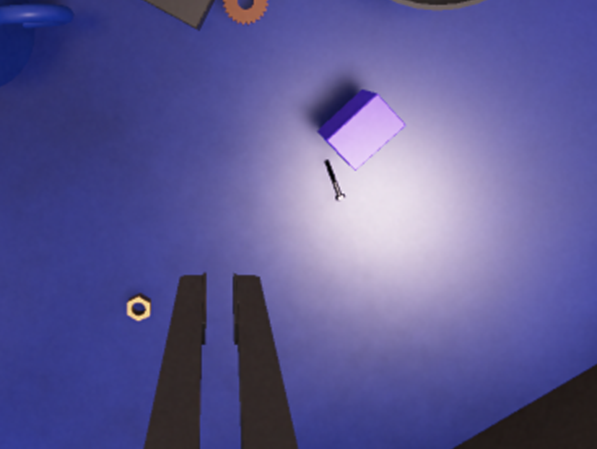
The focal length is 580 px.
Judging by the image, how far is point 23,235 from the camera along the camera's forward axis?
1.304 feet

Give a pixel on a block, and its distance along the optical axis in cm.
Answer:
(361,127), 36.1 cm

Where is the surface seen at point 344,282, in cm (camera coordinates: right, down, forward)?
(3.1, 4.1, 43.5)

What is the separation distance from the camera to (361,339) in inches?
17.71

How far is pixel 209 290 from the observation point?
425 mm

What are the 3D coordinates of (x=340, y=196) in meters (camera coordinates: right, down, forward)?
(0.028, -0.020, 0.411)

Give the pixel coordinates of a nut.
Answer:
(139, 313)

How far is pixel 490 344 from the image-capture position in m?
0.462

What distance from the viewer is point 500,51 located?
400 millimetres

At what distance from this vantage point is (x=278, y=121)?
1.299 feet

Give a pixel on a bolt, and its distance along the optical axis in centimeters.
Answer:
(334, 181), 40.8 centimeters

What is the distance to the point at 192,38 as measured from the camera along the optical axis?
0.373m

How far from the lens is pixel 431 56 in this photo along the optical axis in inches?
15.59
